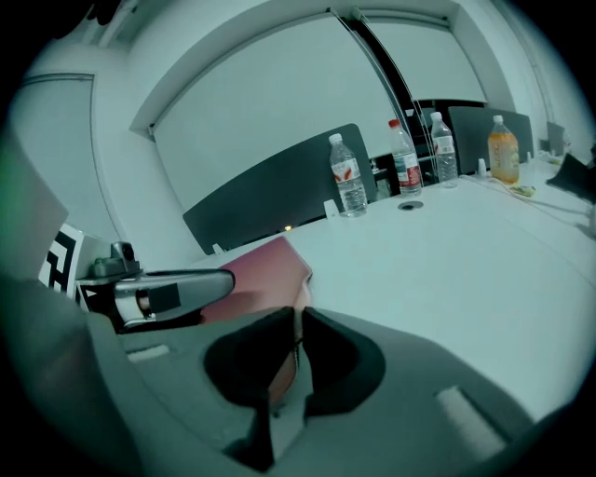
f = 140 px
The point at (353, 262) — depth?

0.230m

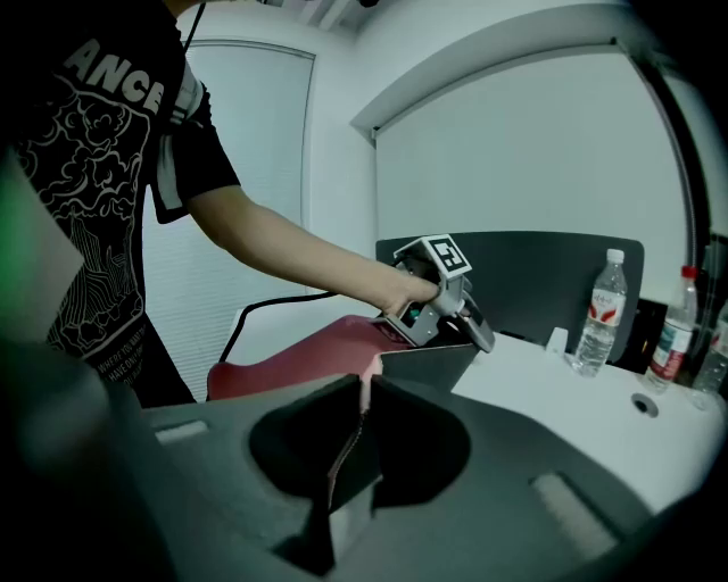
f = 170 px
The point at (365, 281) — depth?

0.208m

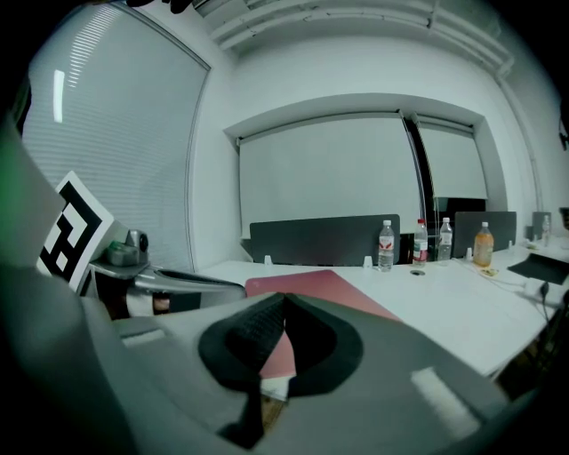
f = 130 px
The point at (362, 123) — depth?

0.699m

